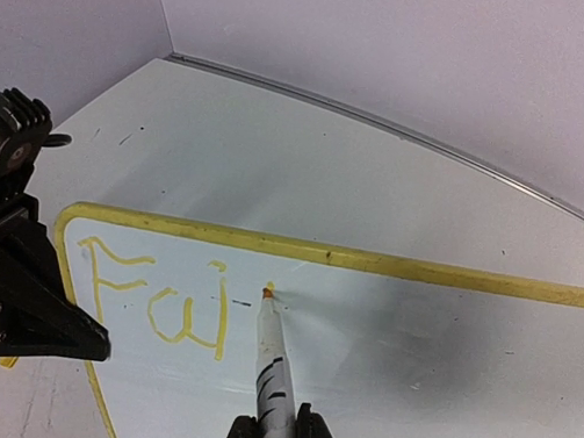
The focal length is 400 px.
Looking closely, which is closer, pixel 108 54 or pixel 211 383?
pixel 211 383

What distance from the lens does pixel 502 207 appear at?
41.4 cm

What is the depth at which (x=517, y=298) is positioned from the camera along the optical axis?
0.400ft

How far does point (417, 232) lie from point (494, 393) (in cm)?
26.9

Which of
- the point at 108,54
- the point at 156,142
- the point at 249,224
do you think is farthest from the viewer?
the point at 108,54

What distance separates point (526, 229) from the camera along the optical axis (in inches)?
15.43

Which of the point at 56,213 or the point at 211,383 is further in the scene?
the point at 56,213

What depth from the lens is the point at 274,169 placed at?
0.468m

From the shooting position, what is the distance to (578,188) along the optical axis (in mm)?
409

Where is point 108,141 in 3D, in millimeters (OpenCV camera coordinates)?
(-263, -114, 527)

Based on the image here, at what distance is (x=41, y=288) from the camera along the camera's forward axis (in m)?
0.171

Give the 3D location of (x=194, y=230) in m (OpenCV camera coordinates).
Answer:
(-0.036, 0.004, 0.144)

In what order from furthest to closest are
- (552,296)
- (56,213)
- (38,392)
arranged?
(56,213) > (38,392) > (552,296)

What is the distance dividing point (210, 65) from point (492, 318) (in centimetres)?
67.4

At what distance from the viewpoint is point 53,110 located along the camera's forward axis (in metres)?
0.579

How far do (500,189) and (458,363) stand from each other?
13.98 inches

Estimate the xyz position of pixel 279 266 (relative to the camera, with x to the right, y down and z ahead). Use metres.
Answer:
(-0.005, 0.017, 0.141)

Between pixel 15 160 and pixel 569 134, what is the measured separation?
0.505 metres

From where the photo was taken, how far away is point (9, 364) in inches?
12.28

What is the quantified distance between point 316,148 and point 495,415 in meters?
0.390

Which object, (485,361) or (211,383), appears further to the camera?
(211,383)

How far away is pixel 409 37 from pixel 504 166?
203 millimetres

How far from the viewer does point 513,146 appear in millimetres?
442
